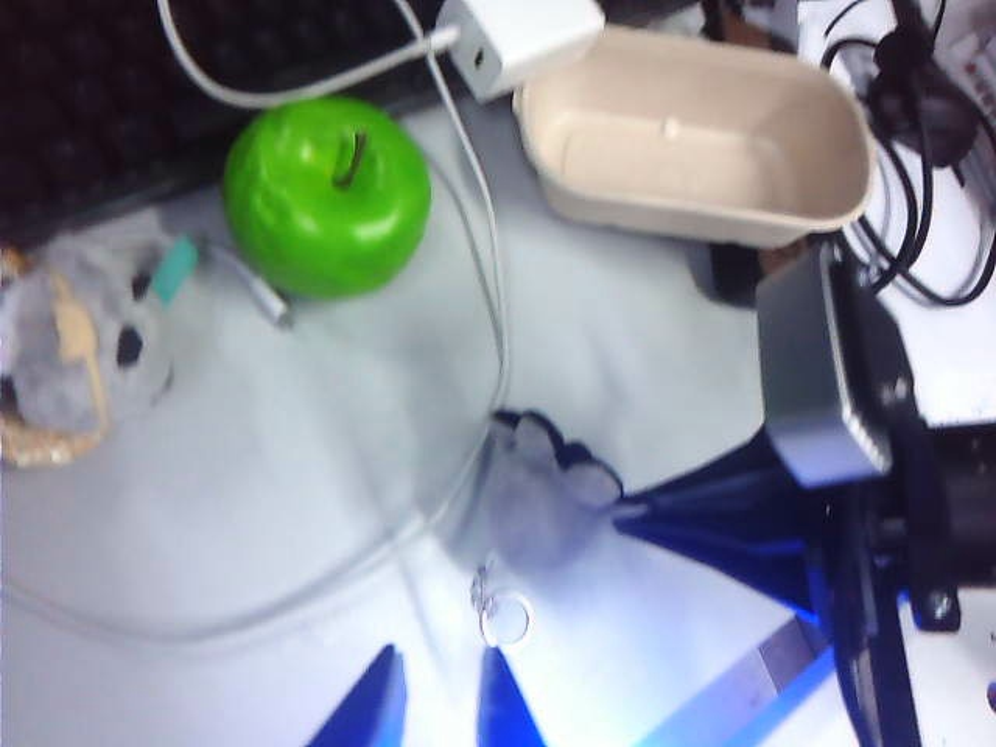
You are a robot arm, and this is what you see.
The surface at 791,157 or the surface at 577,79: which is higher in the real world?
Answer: the surface at 791,157
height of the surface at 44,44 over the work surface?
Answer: about 3.6 cm
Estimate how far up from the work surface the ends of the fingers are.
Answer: about 21.2 cm
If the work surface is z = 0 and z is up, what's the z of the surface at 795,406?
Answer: about 18.1 cm
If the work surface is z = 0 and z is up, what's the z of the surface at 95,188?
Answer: about 2.7 cm
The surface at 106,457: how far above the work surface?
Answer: about 0.0 cm
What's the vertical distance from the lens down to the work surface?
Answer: about 30.7 cm
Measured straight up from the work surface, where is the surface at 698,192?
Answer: about 1.9 cm
